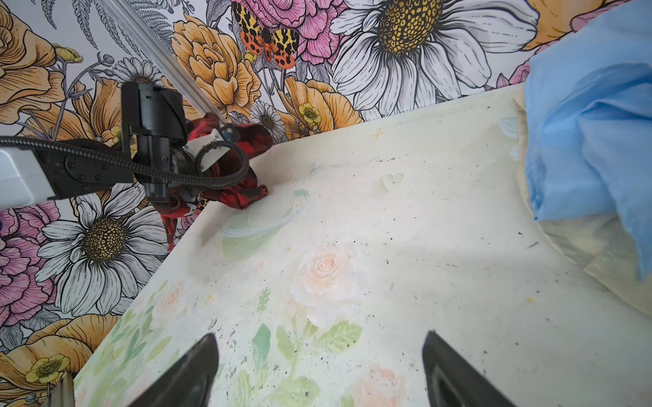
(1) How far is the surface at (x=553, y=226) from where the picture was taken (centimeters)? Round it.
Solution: ~20 centimeters
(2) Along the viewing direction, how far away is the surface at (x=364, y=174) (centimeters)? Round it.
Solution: ~39 centimeters
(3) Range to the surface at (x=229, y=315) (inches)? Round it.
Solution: ~14 inches
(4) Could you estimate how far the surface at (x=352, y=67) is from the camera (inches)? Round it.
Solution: ~18 inches
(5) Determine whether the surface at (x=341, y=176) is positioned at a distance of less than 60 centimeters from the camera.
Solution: yes
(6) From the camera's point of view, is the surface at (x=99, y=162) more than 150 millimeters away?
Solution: yes
